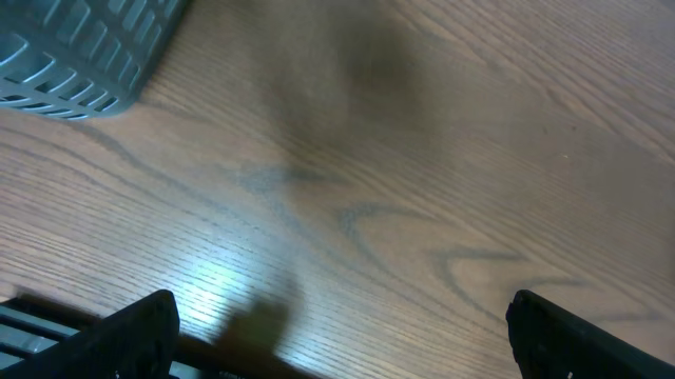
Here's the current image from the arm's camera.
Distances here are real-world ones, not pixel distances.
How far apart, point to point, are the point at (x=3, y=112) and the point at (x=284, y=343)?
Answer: Roughly 32.4 cm.
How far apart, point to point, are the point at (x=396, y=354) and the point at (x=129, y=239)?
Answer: Roughly 27.9 cm.
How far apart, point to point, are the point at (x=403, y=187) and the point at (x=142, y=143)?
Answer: Roughly 25.4 cm.
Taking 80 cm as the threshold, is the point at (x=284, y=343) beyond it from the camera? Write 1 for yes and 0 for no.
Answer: 0
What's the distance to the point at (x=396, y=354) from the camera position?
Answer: Roughly 34.6 cm.
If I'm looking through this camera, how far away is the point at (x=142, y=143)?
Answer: Roughly 31.4 cm.
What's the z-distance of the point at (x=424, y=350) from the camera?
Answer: Roughly 35.2 cm.
